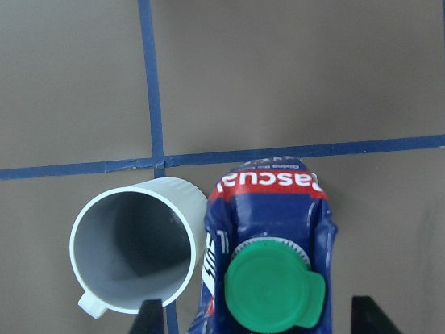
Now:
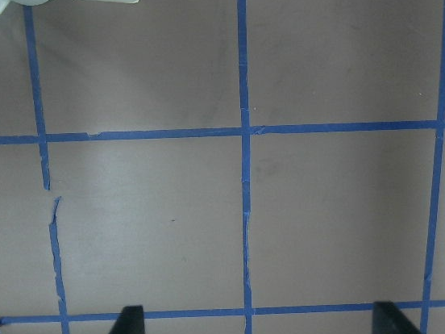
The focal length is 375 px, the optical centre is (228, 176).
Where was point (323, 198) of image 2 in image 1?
out of view
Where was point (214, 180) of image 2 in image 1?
out of view
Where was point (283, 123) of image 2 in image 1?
out of view
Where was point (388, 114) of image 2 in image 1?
out of view
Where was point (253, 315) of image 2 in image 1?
out of view
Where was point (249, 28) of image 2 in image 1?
out of view
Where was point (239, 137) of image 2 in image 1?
out of view
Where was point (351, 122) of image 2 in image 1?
out of view
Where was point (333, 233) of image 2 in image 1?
out of view
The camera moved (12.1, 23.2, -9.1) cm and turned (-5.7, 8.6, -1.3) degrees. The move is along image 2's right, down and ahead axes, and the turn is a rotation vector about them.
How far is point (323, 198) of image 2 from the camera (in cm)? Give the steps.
Same point in image 1: out of view, so can't triangulate
Estimated depth: about 47.1 cm
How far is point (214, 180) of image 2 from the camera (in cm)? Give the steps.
Same point in image 1: out of view, so can't triangulate
Estimated depth: about 46.5 cm
